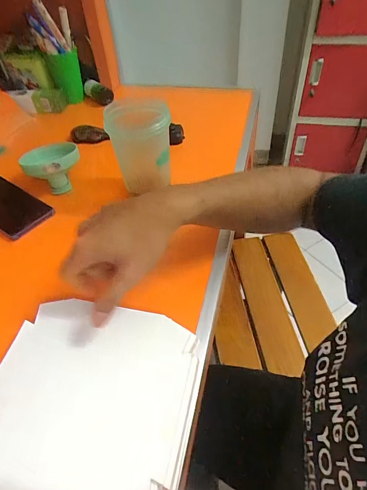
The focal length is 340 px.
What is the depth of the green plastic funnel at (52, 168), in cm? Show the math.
Endpoints: (18, 161), (78, 161)
Real size ~ 10.0 cm
Size in pixels = 78 - 18 = 60 px
Distance from the camera = focal length * real size / size in pixels = 340 * 10.0 / 60 = 56.7 cm
